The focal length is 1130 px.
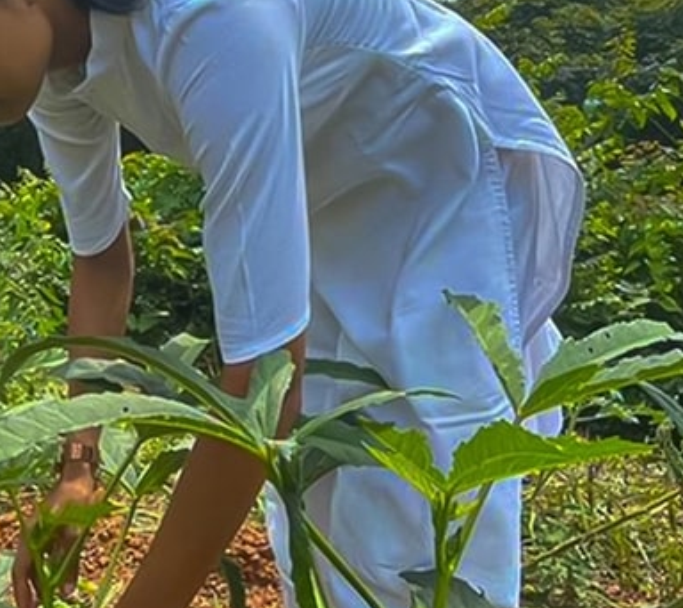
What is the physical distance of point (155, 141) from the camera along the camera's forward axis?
1.13 meters

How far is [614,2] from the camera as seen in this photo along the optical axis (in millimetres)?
11222

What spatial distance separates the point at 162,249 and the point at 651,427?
1408 mm

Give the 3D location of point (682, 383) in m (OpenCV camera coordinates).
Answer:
(0.81, 0.19, 2.87)

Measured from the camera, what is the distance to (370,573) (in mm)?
1059

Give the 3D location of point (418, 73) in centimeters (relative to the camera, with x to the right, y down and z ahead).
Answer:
(7, -22, 109)

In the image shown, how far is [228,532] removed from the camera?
805 mm

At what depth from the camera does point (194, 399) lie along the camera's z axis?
71cm

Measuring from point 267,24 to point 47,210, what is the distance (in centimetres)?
285

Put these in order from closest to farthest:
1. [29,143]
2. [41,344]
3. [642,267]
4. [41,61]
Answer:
[41,344] → [41,61] → [642,267] → [29,143]

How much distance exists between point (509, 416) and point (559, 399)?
407 mm

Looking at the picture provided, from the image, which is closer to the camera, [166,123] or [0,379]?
[0,379]

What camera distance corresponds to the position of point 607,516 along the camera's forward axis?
2.01m

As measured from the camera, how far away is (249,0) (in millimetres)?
915

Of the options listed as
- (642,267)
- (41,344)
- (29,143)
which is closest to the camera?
(41,344)

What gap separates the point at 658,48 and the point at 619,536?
1026 centimetres

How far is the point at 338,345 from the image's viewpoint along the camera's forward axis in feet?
3.72

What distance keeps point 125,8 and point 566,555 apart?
1241 millimetres

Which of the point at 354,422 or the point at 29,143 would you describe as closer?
the point at 354,422

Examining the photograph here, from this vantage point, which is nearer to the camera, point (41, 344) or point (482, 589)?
point (41, 344)

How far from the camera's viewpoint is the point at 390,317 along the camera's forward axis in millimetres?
1091

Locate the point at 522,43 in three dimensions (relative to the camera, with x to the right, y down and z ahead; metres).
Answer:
(1.53, -2.24, 10.02)

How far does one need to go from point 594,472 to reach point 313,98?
4.25ft
